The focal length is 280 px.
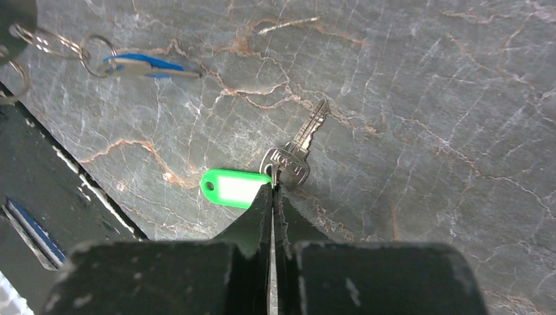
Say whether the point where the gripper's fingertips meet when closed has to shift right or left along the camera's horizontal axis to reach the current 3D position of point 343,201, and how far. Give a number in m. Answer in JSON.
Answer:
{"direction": "right", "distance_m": 0.037}

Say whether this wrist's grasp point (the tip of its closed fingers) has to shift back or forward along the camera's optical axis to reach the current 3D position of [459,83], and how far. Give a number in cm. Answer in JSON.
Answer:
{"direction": "back", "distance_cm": 1.8}

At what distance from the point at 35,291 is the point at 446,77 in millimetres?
311

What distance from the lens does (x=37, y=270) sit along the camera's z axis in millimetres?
214

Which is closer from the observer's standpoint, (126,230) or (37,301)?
(126,230)

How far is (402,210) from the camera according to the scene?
0.142m

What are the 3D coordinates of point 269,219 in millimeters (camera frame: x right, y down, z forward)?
(-2, 21, 99)

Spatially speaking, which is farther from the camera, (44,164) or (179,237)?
(44,164)

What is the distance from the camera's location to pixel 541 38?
0.122 meters

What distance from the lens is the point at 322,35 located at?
0.149 meters

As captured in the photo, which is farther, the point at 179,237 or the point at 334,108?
the point at 179,237

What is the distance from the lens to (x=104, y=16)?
19.0 cm

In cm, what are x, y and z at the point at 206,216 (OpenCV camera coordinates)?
(-4.3, 3.6, 17.4)

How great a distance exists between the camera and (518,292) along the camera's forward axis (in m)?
0.129

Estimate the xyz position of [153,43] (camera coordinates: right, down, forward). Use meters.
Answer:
(-0.078, -0.073, 0.180)

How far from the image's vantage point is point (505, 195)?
0.129m

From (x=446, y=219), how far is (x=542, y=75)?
75mm

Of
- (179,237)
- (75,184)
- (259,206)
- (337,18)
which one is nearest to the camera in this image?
(259,206)

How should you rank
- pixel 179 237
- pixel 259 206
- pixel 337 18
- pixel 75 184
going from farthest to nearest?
pixel 75 184 > pixel 179 237 > pixel 337 18 > pixel 259 206

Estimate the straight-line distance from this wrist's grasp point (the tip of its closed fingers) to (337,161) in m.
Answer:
0.037

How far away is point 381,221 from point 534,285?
0.228ft

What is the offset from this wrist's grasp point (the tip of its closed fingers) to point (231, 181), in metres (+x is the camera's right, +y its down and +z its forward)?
(-0.024, -0.004, 0.012)

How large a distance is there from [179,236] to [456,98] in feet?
0.567

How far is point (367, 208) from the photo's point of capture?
14.6 cm

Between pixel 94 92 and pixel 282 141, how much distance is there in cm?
14.0

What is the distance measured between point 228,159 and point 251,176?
0.019m

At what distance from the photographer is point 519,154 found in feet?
0.414
